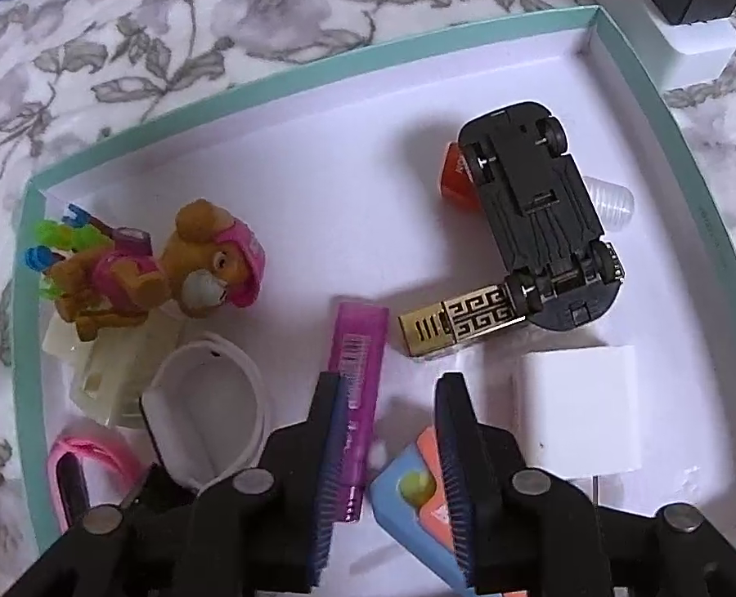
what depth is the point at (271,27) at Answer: 24.1 cm
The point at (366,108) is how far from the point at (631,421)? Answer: 16.8 cm
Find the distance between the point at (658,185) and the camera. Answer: 17.9 cm
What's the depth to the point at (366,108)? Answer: 21.4 cm
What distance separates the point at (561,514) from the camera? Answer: 6.7 cm
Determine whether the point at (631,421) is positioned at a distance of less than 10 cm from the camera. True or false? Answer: false
